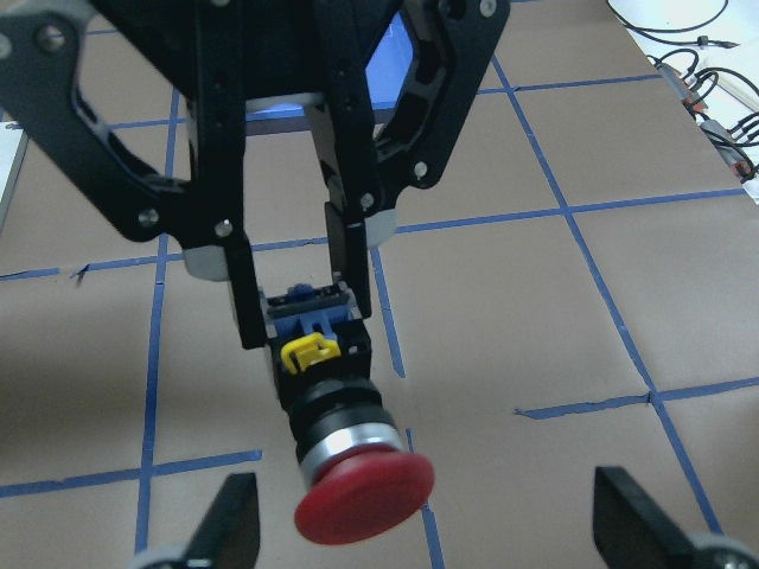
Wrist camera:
| pre-approach fingertip alignment for the red cap seen at [362, 509] (cm) | 1.8 left, then 0.9 down |
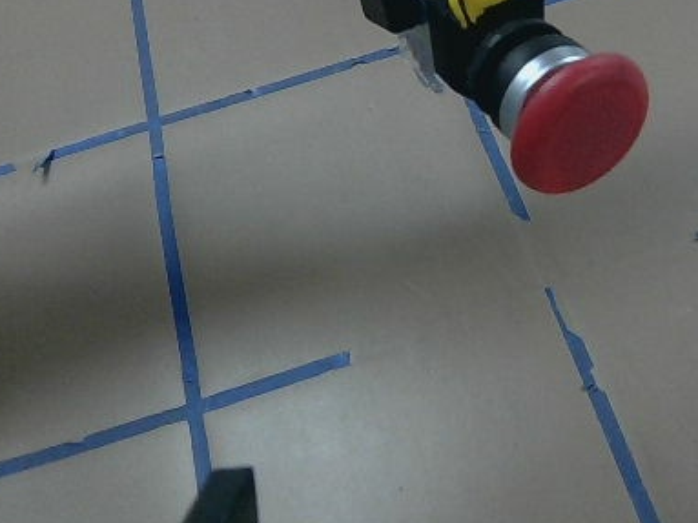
| pre-approach fingertip alignment for the red cap seen at [576, 117] (cm) | 2.4 right, then 6.8 up |
